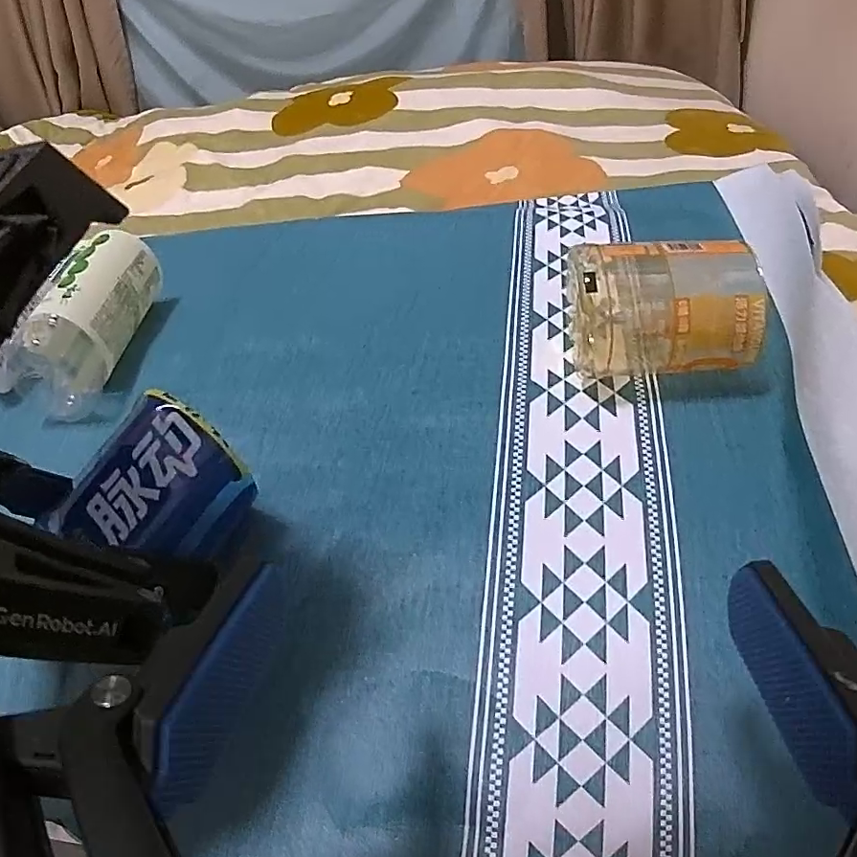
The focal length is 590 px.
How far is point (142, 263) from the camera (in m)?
0.304
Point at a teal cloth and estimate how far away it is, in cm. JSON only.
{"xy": [357, 426], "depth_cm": 26.1}
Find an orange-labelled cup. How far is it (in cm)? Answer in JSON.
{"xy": [668, 316], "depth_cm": 23.1}
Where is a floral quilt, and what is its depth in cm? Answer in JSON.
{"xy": [405, 139], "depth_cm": 88.6}
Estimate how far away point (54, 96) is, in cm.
110.6
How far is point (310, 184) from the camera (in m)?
0.821
